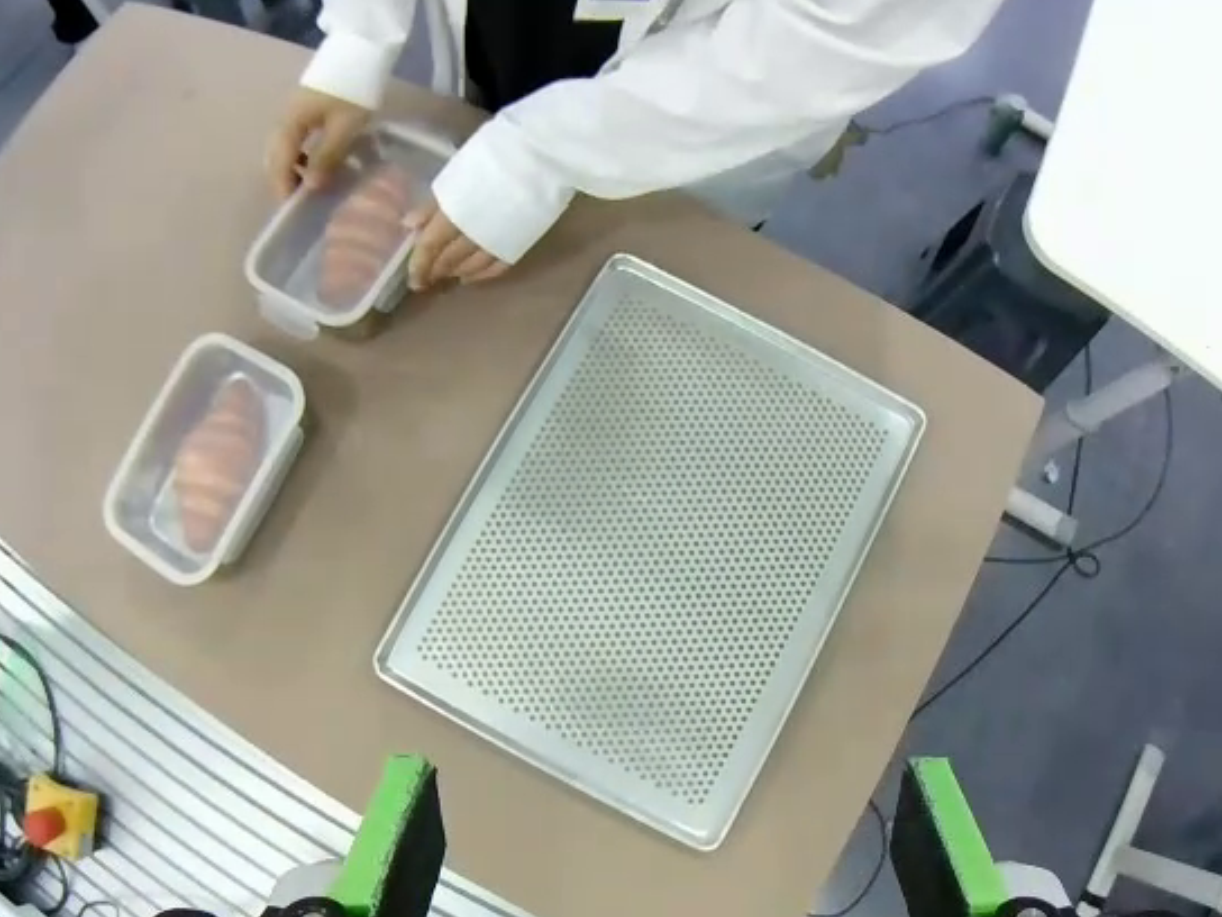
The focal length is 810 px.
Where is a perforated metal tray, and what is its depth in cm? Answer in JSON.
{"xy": [630, 589], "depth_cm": 63.9}
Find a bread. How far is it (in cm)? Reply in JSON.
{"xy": [221, 455], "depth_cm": 60.5}
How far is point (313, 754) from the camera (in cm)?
60.5
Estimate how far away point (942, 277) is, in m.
1.367
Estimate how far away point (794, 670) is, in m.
0.635
